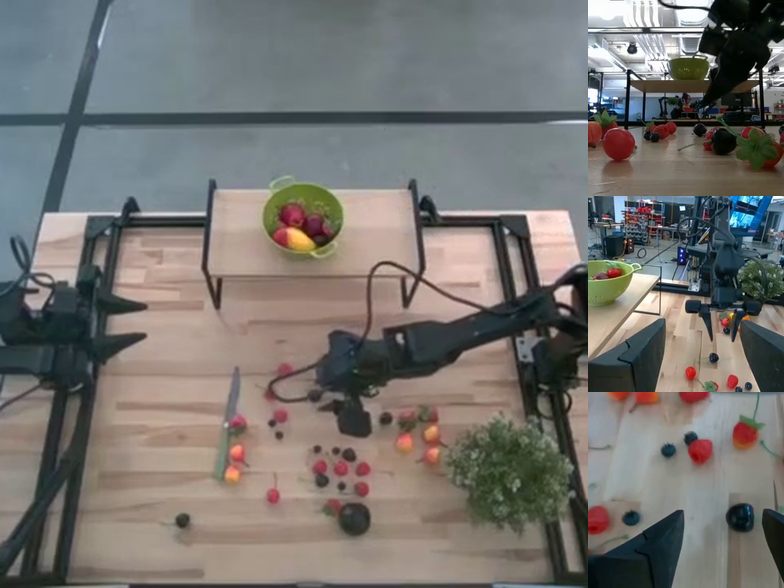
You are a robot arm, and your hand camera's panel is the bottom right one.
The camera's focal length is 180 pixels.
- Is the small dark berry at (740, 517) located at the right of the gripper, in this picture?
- Yes.
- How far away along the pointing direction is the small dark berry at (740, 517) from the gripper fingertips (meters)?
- Approx. 0.036 meters.
